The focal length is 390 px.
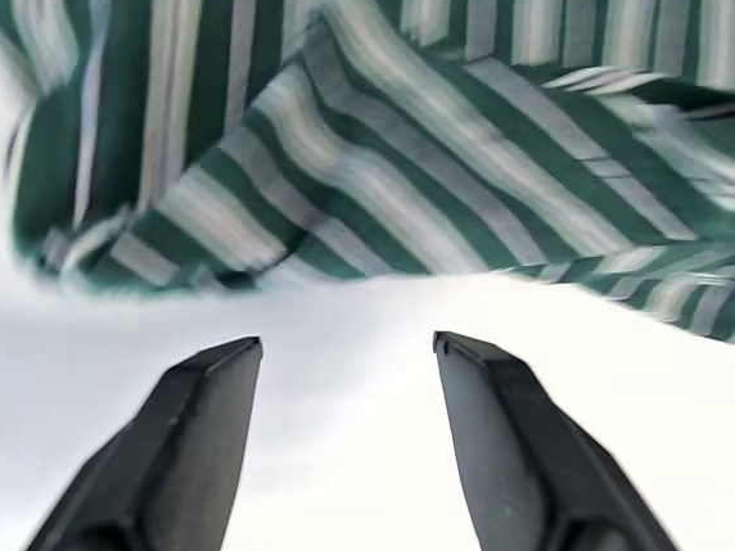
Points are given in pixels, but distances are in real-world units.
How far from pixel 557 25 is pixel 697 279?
11.7cm

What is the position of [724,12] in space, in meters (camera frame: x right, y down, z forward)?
(0.124, -0.092, 0.139)

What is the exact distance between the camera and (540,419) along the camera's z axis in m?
0.06

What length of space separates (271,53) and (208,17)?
0.02 meters

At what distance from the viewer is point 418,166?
0.420ft

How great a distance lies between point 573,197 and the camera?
141mm

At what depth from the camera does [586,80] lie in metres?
0.14

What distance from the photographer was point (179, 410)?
0.06 m

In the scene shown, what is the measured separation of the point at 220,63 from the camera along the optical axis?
4.47 inches

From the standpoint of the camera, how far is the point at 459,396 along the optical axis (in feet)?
0.28

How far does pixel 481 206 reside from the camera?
0.441ft

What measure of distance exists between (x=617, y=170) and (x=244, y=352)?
0.14 m

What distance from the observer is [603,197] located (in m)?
0.14

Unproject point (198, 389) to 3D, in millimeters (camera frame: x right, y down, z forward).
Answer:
(-29, 20, 67)

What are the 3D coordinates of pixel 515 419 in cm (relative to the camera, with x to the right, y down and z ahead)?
(2.4, 2.3, 6.2)
